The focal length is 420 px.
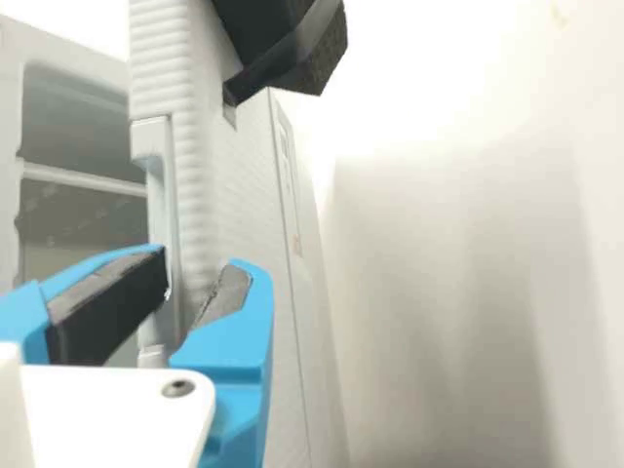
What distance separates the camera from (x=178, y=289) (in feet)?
0.45
